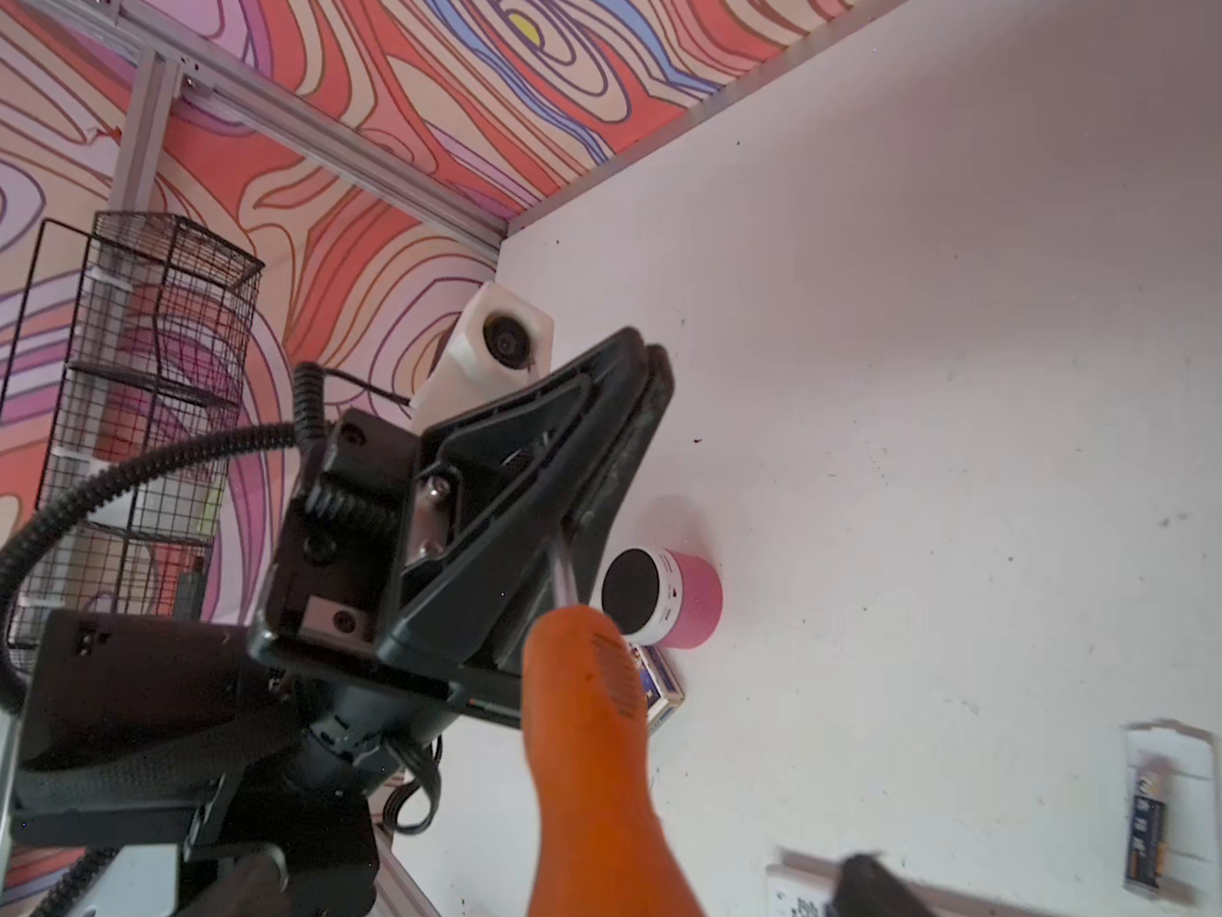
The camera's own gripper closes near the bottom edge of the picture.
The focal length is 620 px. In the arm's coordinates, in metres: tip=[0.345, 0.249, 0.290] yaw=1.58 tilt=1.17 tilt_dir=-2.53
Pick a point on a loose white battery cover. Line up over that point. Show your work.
Loose white battery cover: at (1197, 781)
Spot straight below the gripper: (1092, 837)
Offset right in the picture ≈ 0.037 m
Offset up in the picture ≈ 0.018 m
Picture right, in the arm's axes = (cos(yaw), sin(yaw)) = (cos(1.58), sin(1.58)) = (-0.009, 1.000)
Picture up, in the arm's axes = (-sin(yaw), cos(yaw)) = (-1.000, -0.009)
Move = offset right * picture right + offset up * picture up = 0.037 * (-0.009, 1.000) + 0.018 * (-1.000, -0.009) = (-0.018, 0.037) m
New position = tip + move = (0.345, 0.249) + (-0.018, 0.037) = (0.327, 0.286) m
Distance to move = sqrt((-0.018)^2 + 0.037^2) = 0.041 m
Lined up before moving (within 0.02 m)? 0.041 >= 0.02, so no
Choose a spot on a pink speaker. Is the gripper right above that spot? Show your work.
Pink speaker: at (669, 600)
Spot straight below the gripper: (1092, 837)
Offset right in the picture ≈ -0.162 m
Offset up in the picture ≈ 0.123 m
Picture right, in the arm's axes = (cos(yaw), sin(yaw)) = (cos(1.58), sin(1.58)) = (-0.009, 1.000)
Picture up, in the arm's axes = (-sin(yaw), cos(yaw)) = (-1.000, -0.009)
Move = offset right * picture right + offset up * picture up = -0.162 * (-0.009, 1.000) + 0.123 * (-1.000, -0.009) = (-0.122, -0.163) m
New position = tip + move = (0.345, 0.249) + (-0.122, -0.163) = (0.223, 0.086) m
Distance to move = sqrt((-0.122)^2 + (-0.163)^2) = 0.204 m
Lined up (within 0.02 m)? 0.204 >= 0.02, so no
